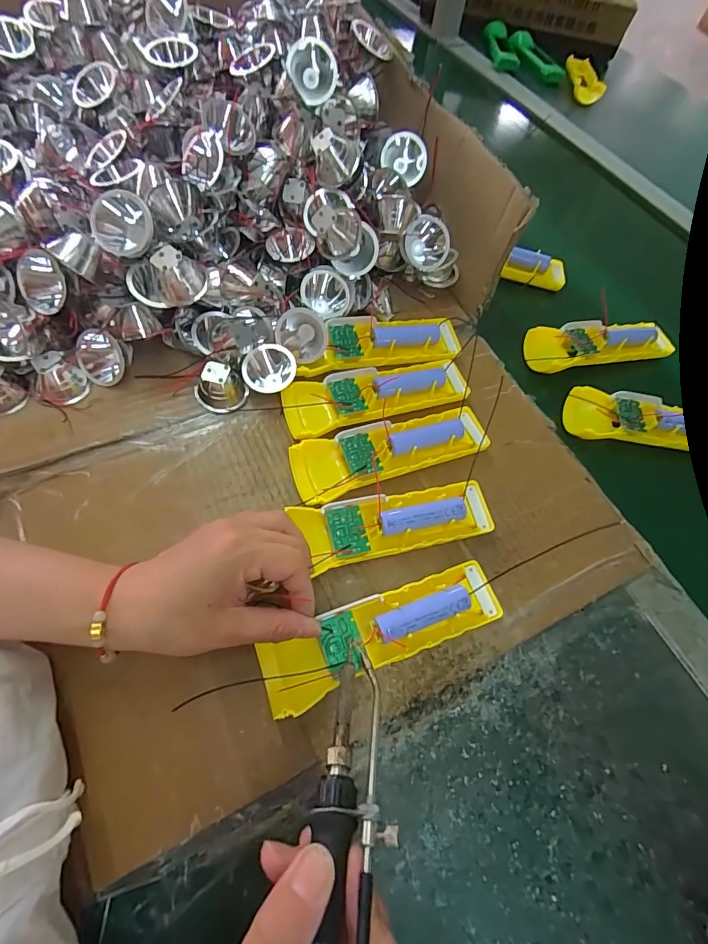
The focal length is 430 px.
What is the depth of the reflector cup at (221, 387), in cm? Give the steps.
Endpoints: (217, 359), (217, 414)
True size ≈ 4.5 cm
Size in the image = 414 − 359 = 55 px
Depth = focal length × true size ÷ size in the image = 430 × 4.5 ÷ 55 = 35.2 cm
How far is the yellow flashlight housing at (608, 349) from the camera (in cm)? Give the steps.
Endpoints: (522, 354), (664, 334)
True size ≈ 14.4 cm
Size in the image = √((664 − 522)² + (354 − 334)²) = 143 px
Depth = focal length × true size ÷ size in the image = 430 × 14.4 ÷ 143 = 43.3 cm
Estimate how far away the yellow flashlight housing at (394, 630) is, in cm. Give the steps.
Endpoints: (264, 687), (487, 583)
True size ≈ 15.7 cm
Size in the image = √((487 − 264)² + (687 − 583)²) = 246 px
Depth = focal length × true size ÷ size in the image = 430 × 15.7 ÷ 246 = 27.4 cm
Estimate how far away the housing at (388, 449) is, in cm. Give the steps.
Endpoints: (293, 481), (478, 419)
True size ≈ 15.3 cm
Size in the image = √((478 − 293)² + (481 − 419)²) = 195 px
Depth = focal length × true size ÷ size in the image = 430 × 15.3 ÷ 195 = 33.7 cm
